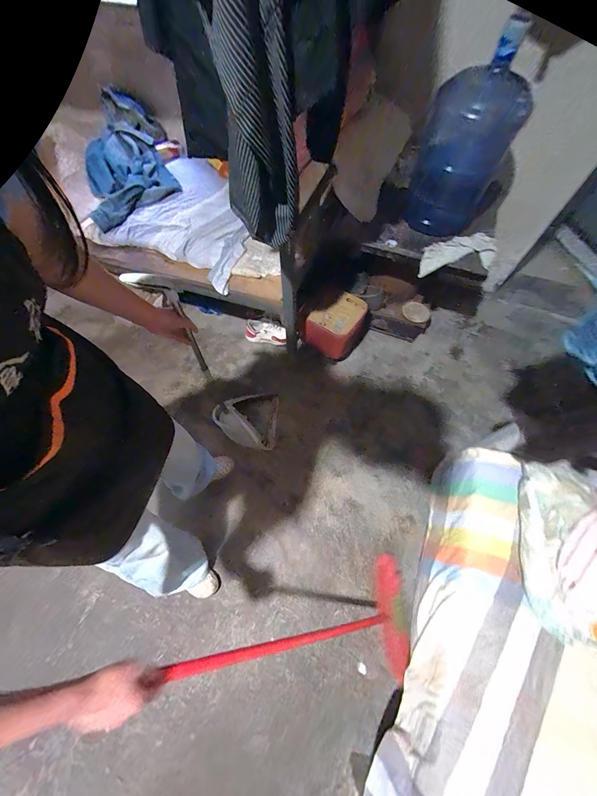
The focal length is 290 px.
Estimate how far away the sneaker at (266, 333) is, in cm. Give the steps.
Opposite edges: (245, 330), (286, 335)
Real span across the line of sight: about 22.2 cm
Apparent span = sqrt((286 - 245)^2 + (335 - 330)^2) = 41 px
Distance from the camera = focal length * real span / apparent span = 290 * 22.2 / 41 = 157.0 cm
